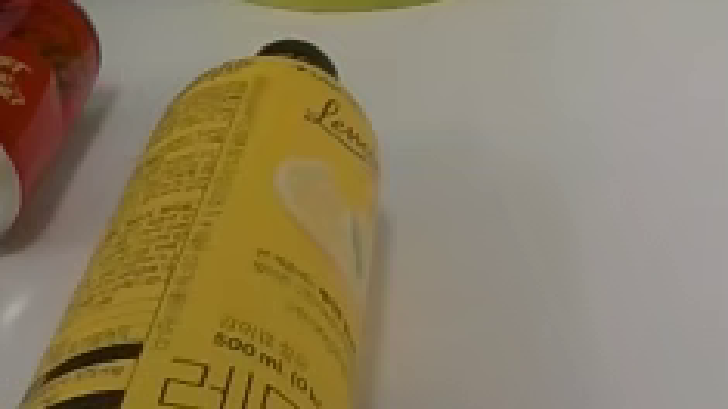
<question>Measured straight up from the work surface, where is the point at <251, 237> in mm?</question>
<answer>62</answer>
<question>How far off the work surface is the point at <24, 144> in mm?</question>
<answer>29</answer>
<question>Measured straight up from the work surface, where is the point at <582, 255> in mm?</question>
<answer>0</answer>
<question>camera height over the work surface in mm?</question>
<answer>196</answer>
